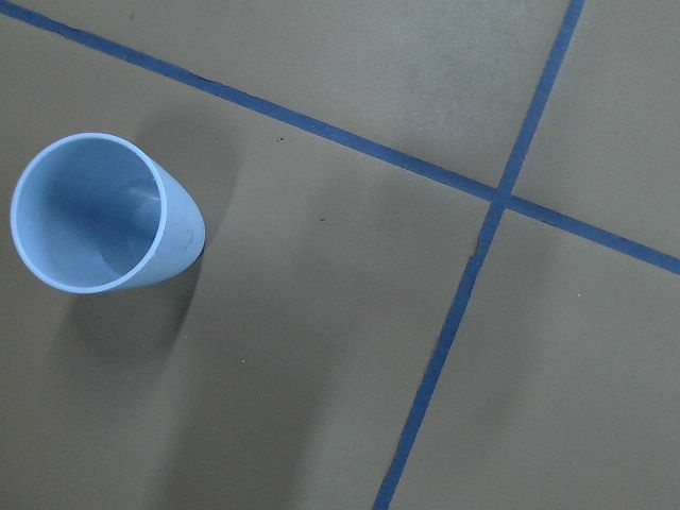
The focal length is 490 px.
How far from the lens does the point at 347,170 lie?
1.129ft

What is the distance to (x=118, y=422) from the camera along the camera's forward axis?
1.099 feet

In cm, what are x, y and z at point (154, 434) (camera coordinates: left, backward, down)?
(12.7, -33.4, 12.3)

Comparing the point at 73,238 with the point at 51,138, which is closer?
the point at 73,238

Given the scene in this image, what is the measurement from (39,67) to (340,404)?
0.324 metres

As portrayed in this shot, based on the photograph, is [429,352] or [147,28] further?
[147,28]

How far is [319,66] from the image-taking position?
351 millimetres

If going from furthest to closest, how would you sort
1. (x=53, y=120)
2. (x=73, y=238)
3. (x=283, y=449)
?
(x=53, y=120), (x=283, y=449), (x=73, y=238)

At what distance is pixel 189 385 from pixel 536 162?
0.932 feet

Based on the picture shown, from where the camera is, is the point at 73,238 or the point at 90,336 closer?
the point at 73,238

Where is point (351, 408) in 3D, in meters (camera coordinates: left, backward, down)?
(-0.007, -0.332, 0.105)

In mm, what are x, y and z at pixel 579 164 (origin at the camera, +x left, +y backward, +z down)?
(-165, -341, -62)

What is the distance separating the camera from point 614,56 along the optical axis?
1.134 feet

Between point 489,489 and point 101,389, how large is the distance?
270mm

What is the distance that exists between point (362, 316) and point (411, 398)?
0.064 metres

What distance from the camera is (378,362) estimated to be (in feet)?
1.095

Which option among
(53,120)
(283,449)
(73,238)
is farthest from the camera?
(53,120)

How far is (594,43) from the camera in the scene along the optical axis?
347 millimetres

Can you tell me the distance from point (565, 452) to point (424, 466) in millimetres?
94

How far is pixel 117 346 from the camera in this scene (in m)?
0.339

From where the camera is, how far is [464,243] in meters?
0.338

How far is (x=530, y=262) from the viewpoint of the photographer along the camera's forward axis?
336mm

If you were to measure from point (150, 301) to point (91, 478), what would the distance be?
4.95 inches
